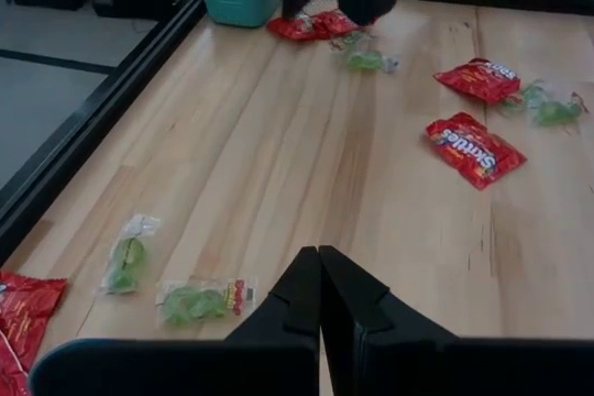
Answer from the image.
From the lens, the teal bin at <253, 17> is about 48.3 cm away.
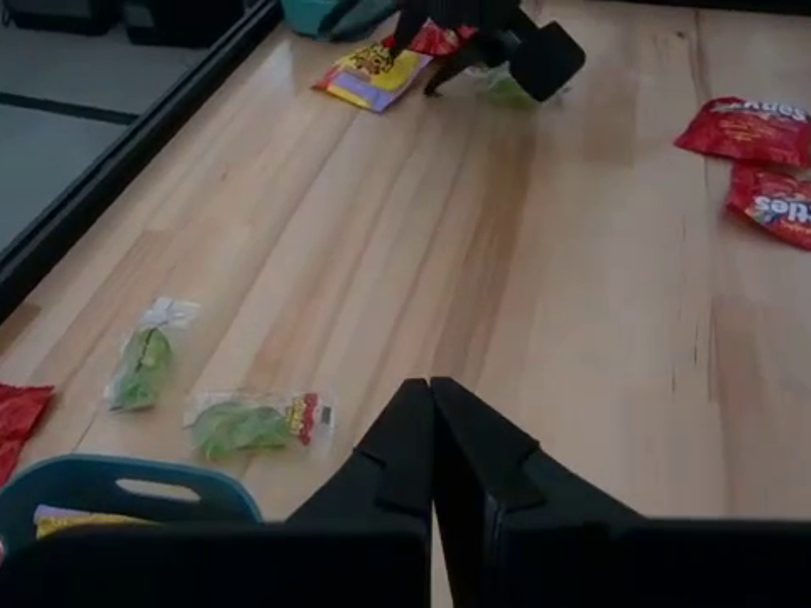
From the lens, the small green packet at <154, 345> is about 29.2 cm away.
